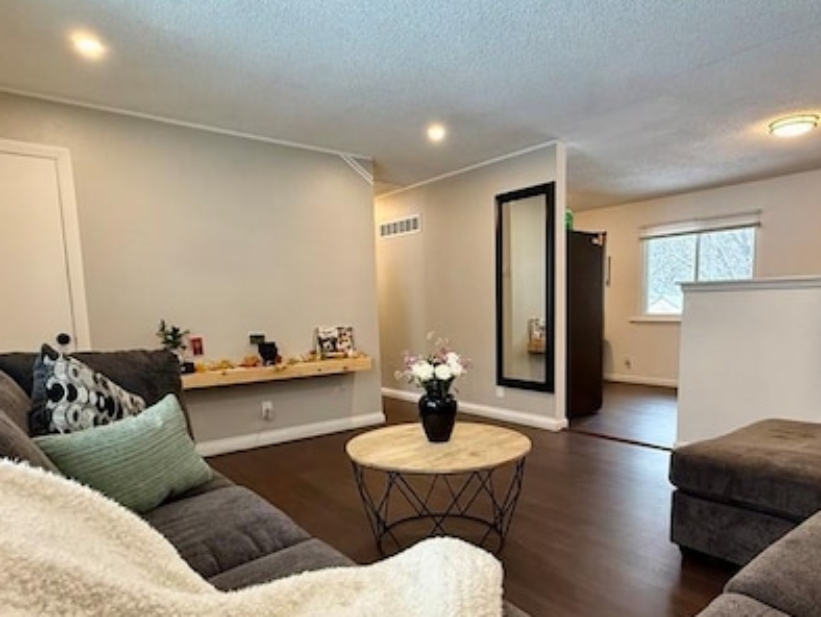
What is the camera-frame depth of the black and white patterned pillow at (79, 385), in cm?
176.1
